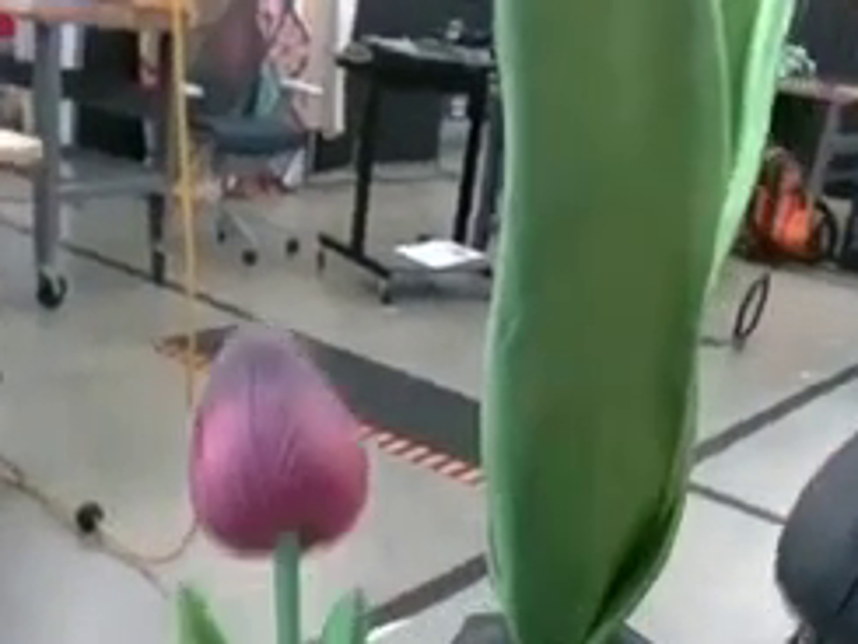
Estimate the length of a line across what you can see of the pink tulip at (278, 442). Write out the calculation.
True size ~ 3.2 cm
Edge pixels: (194, 442), (358, 442)
Size in the image = 358 - 194 = 164 px
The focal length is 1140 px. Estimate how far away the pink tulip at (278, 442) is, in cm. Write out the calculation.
Distance = focal length * true size / size in the image = 1140 * 3.2 / 164 = 22.2 cm
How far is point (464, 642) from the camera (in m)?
0.10
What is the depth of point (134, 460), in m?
2.90
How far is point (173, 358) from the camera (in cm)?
361.6
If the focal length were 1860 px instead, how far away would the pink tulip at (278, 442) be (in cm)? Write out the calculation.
Distance = focal length * true size / size in the image = 1860 * 3.2 / 164 = 36.3 cm
